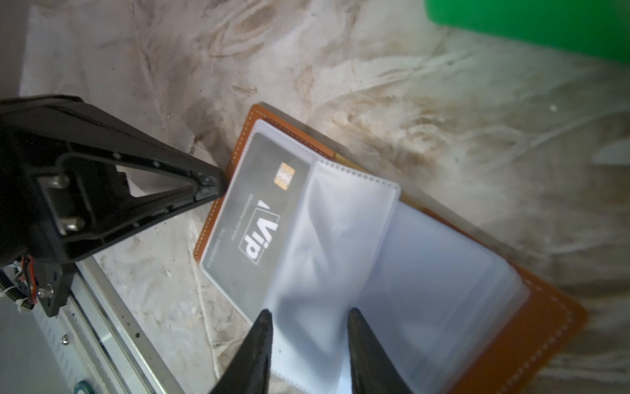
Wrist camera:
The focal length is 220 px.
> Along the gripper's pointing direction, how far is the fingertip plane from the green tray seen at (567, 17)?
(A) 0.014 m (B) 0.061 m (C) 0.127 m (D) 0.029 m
(D) 0.029 m
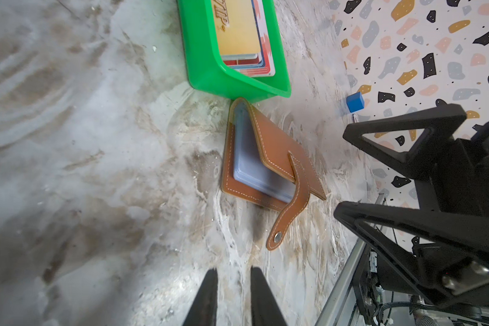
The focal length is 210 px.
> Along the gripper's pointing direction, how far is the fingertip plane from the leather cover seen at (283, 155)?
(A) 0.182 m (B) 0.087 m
(B) 0.087 m
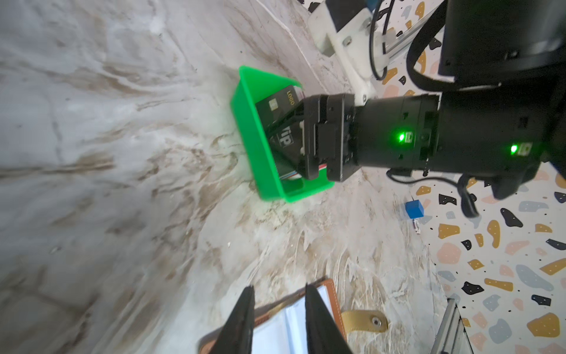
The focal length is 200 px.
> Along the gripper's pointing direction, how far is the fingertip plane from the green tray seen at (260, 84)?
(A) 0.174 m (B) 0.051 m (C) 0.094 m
(A) 0.174 m
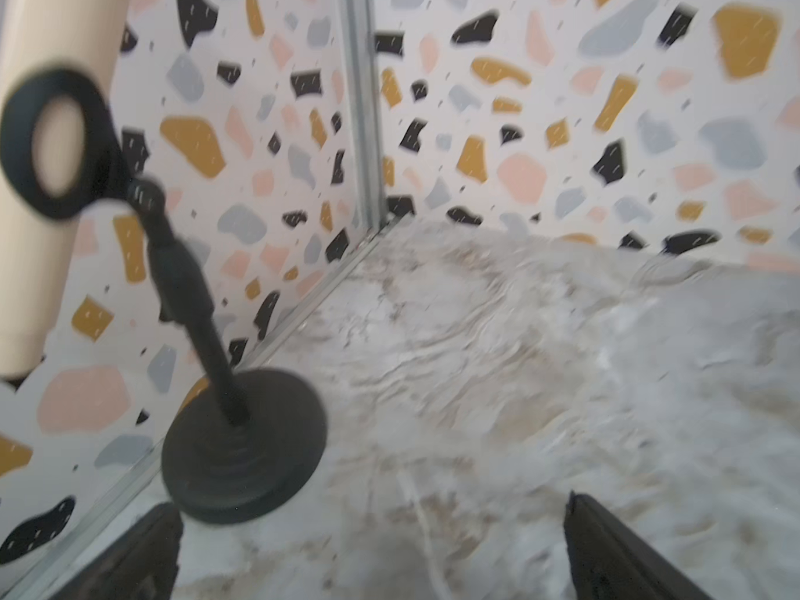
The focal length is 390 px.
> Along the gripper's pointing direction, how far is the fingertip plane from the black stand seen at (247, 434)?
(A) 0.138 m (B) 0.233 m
(A) 0.138 m
